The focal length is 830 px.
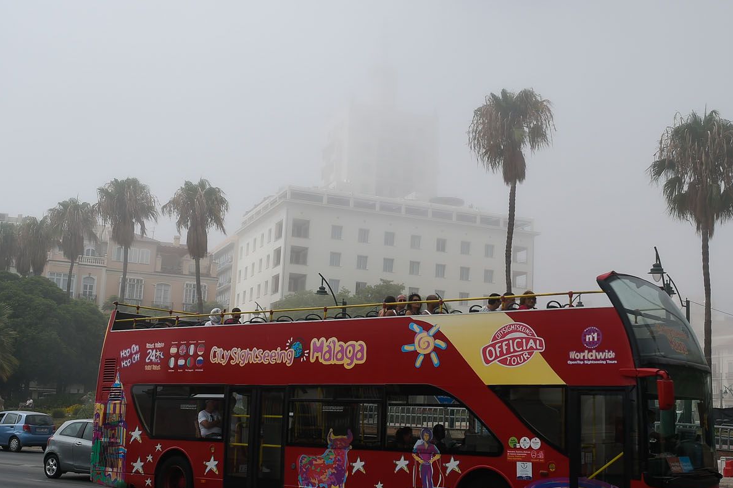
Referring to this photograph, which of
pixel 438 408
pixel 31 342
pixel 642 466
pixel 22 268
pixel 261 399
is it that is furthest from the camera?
pixel 22 268

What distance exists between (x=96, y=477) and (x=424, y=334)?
27.1ft

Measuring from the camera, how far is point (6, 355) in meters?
46.3

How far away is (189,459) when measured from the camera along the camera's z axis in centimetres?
1516

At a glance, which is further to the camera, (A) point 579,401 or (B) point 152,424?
(B) point 152,424

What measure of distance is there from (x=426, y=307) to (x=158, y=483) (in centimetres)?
654

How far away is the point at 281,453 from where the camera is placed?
1389 centimetres

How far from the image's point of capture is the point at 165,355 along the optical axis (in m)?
15.9

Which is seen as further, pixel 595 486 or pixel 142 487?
pixel 142 487

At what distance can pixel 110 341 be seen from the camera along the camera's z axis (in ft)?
56.4

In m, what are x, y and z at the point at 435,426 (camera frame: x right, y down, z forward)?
(1.02, 2.68, 12.07)

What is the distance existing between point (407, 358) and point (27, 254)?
211ft

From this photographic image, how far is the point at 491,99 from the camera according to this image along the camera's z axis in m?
36.4

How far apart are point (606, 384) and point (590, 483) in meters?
1.29

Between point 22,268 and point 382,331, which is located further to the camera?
point 22,268

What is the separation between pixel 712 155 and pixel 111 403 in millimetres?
25853

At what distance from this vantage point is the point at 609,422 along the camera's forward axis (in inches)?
410

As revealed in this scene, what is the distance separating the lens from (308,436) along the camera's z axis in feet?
44.6

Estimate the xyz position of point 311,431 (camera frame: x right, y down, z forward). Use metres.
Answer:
(-0.89, 3.07, 13.57)

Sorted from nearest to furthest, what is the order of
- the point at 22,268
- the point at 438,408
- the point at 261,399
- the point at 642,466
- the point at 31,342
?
the point at 642,466 < the point at 438,408 < the point at 261,399 < the point at 31,342 < the point at 22,268

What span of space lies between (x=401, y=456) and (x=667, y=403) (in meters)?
4.24

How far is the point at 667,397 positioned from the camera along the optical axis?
9.68 metres

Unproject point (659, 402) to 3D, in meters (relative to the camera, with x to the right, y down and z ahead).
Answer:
(3.51, 1.90, 9.72)
